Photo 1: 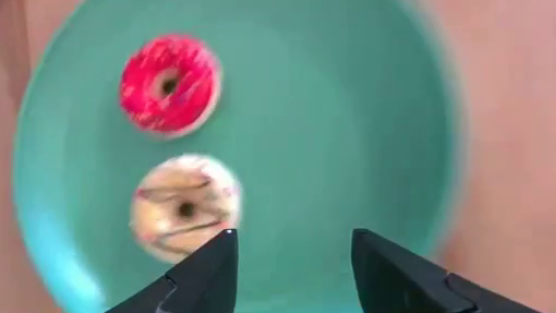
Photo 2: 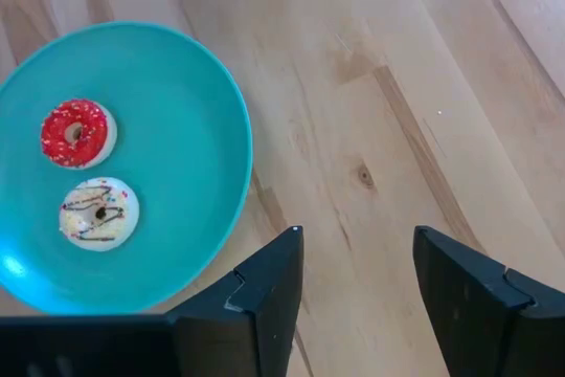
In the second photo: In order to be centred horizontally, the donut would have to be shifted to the right.
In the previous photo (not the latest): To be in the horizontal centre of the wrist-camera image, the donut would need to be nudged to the right.
